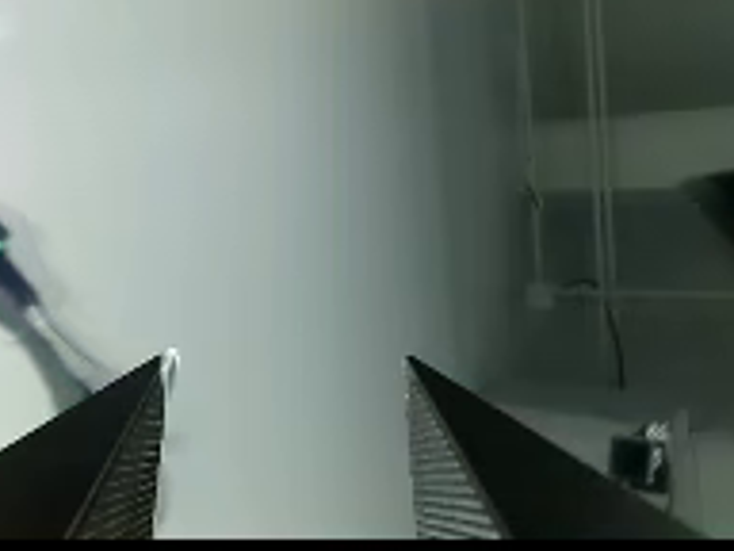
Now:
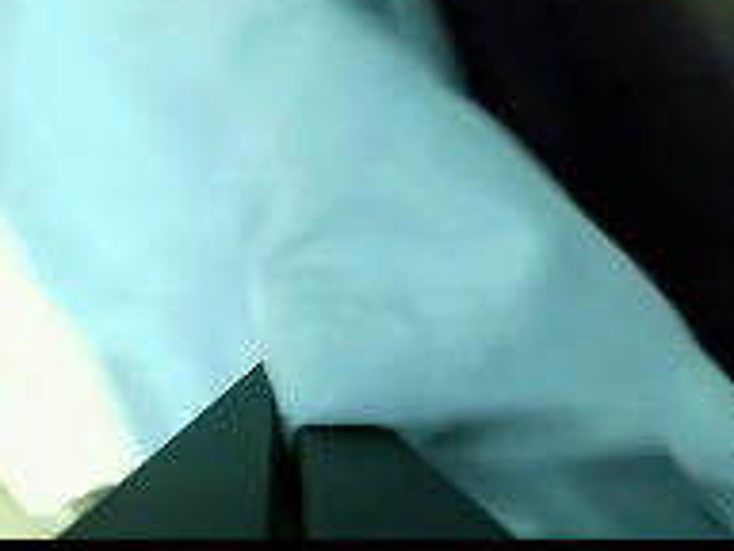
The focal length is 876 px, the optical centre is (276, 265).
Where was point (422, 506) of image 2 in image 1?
on the gripper
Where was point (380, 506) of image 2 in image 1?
on the gripper
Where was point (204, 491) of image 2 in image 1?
on the gripper
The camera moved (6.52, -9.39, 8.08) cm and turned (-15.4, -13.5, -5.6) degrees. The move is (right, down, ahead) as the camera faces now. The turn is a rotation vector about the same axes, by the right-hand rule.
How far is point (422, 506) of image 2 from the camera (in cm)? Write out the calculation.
Match in image 1: it moves with the camera, so can't triangulate
Depth ≈ 10.7 cm
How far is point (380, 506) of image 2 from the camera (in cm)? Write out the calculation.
Match in image 1: it moves with the camera, so can't triangulate
Depth ≈ 10.7 cm
